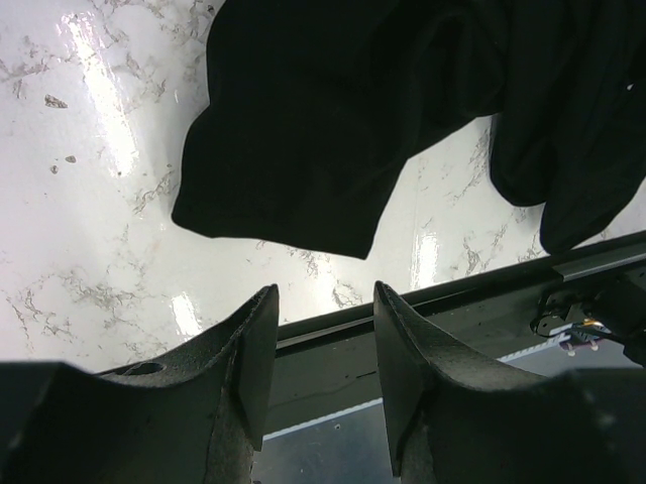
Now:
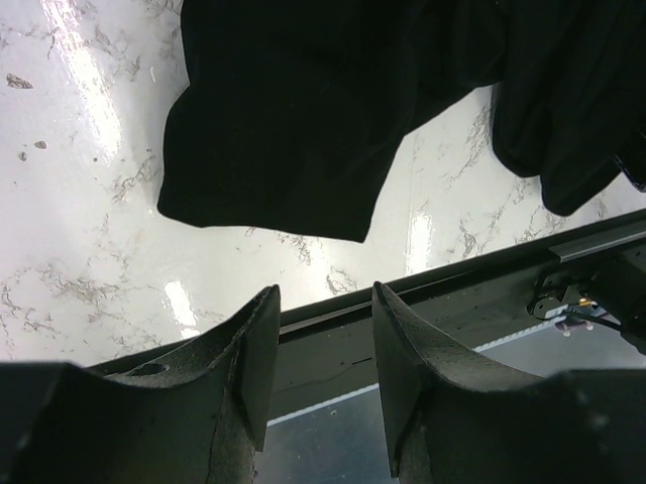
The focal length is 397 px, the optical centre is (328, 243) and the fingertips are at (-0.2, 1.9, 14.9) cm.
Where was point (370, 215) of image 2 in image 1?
[373, 232]
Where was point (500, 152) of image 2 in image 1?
[496, 179]
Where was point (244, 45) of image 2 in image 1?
[262, 70]
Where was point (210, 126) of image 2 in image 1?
[227, 143]
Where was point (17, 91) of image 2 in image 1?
[53, 110]
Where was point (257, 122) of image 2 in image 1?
[271, 139]
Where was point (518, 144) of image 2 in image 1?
[516, 172]
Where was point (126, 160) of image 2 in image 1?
[147, 175]
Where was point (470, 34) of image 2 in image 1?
[470, 69]
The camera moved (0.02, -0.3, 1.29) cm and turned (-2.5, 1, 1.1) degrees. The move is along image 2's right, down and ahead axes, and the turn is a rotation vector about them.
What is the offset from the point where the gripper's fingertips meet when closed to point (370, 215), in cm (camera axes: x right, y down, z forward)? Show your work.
In image 1: (373, 232)
Lens distortion: small
With the camera's turn undone = (373, 232) rotated by (2.5, -1, -1.1) degrees = (366, 214)
Parallax in x = 366 - 370 = -4 px, too small to triangulate
Estimated depth ~ 31.7 cm
Right of the camera = (x - centre x) * depth / focal length = (370 - 328) * 31.7 / 397 = 3.4 cm
Down from the camera = (y - centre y) * depth / focal length = (215 - 243) * 31.7 / 397 = -2.2 cm
Offset = (right, down, depth) - fingertips = (3.4, -2.2, 31.7) - (-0.2, 1.9, 14.9) = (3.6, -4.1, 16.8) cm
Would the fingertips close on that exact spot? no
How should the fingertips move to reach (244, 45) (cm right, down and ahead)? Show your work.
In image 1: (262, 70)
Lens distortion: small
With the camera's turn undone = (262, 70) rotated by (2.5, -1, -1.1) degrees = (250, 50)
Parallax in x = 250 - 244 = 6 px, too small to triangulate
Estimated depth ~ 19.6 cm
Right of the camera = (x - centre x) * depth / focal length = (244 - 328) * 19.6 / 397 = -4.1 cm
Down from the camera = (y - centre y) * depth / focal length = (45 - 243) * 19.6 / 397 = -9.8 cm
Offset = (right, down, depth) - fingertips = (-4.1, -9.8, 19.6) - (-0.2, 1.9, 14.9) = (-3.9, -11.7, 4.7) cm
Would the fingertips close on that exact spot? no
